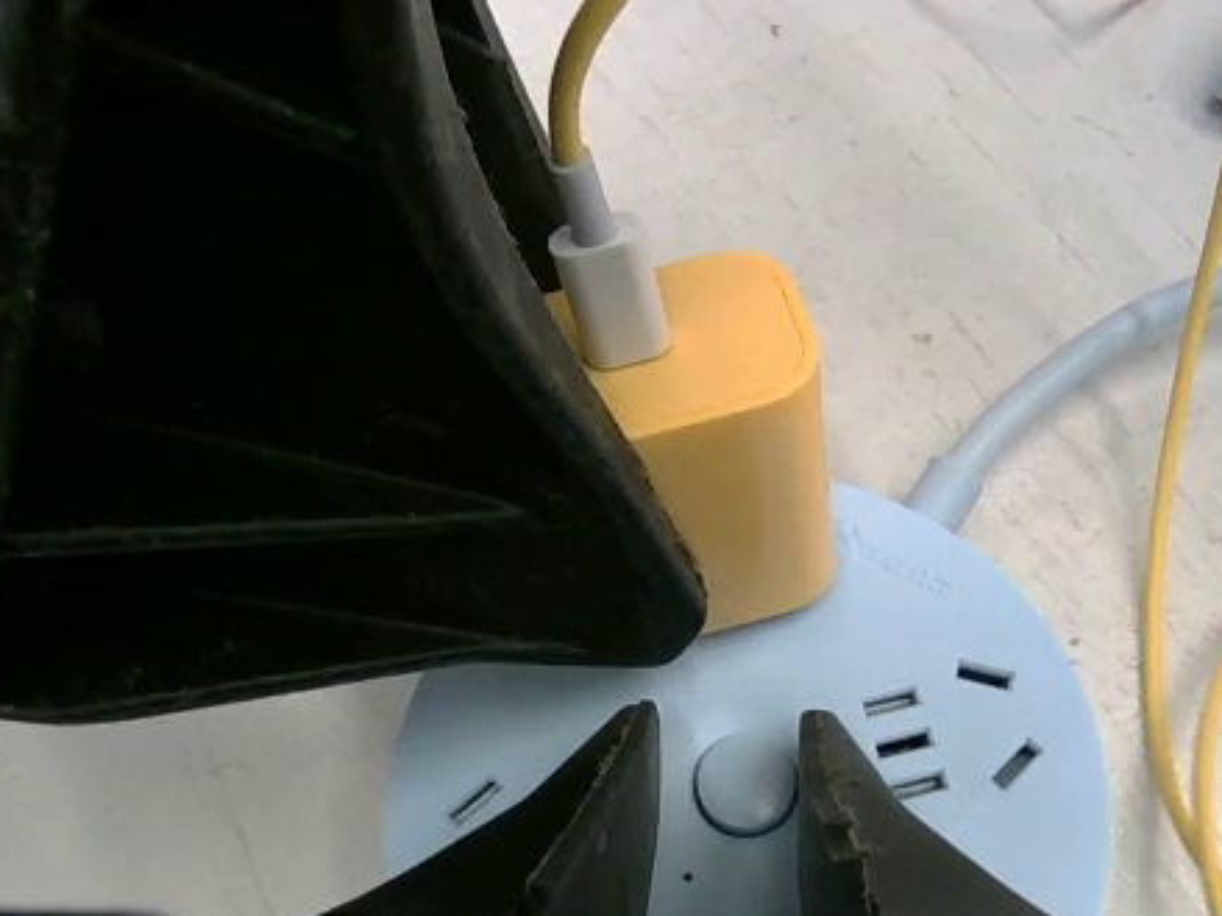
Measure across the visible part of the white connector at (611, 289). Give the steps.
Actual size: about 2.0 cm
Edge pixels: (576, 169), (633, 364)
Size in the image = sqrt((633 - 576)^2 + (364 - 169)^2) = 203 px
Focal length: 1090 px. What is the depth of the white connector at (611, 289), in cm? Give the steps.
Depth = focal length * actual size / size in the image = 1090 * 2.0 / 203 = 10.7 cm
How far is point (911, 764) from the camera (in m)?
0.148
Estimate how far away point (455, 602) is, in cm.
11.5
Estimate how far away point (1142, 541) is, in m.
0.186
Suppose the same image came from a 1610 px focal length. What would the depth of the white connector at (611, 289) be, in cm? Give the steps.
Depth = focal length * actual size / size in the image = 1610 * 2.0 / 203 = 15.9 cm
